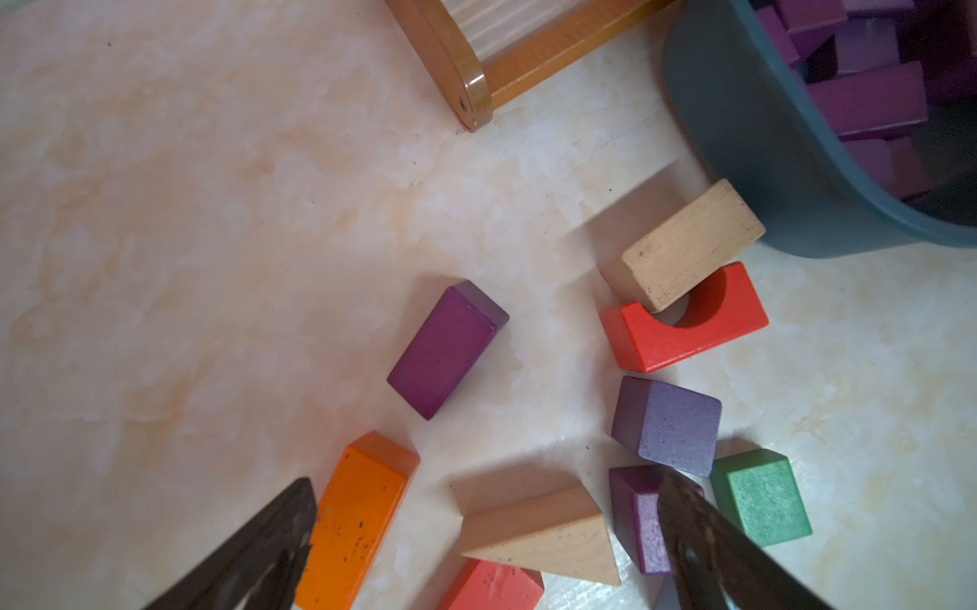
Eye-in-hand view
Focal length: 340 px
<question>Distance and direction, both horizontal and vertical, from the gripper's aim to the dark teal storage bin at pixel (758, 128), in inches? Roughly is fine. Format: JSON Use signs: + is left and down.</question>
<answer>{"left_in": -4, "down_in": -3}</answer>
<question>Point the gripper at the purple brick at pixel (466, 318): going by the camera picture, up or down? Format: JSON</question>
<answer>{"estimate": "up"}</answer>
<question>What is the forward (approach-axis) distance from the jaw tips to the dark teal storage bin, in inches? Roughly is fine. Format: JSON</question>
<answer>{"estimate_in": 3}</answer>
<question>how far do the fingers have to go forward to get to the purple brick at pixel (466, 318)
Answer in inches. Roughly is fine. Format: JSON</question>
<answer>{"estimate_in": 3}</answer>
